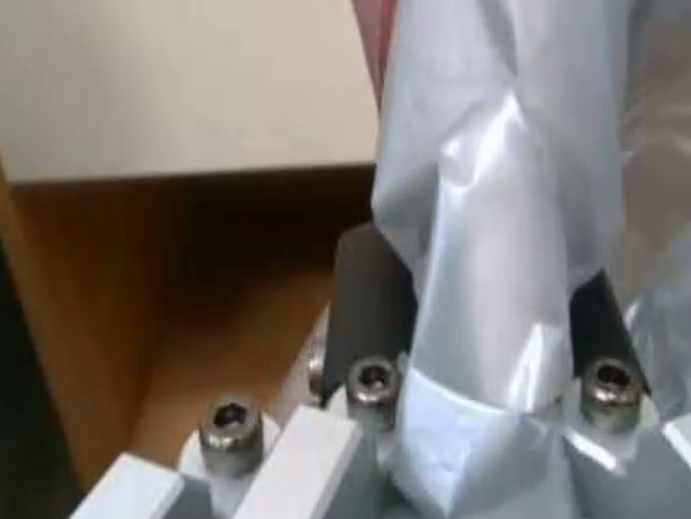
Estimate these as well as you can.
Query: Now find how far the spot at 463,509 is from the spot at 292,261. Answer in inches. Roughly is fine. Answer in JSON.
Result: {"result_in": 23}
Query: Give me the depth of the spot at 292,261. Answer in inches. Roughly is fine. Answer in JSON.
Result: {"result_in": 26}
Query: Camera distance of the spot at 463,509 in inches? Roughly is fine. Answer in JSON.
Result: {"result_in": 4}
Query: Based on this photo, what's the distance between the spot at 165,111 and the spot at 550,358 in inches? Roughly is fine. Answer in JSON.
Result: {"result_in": 11}
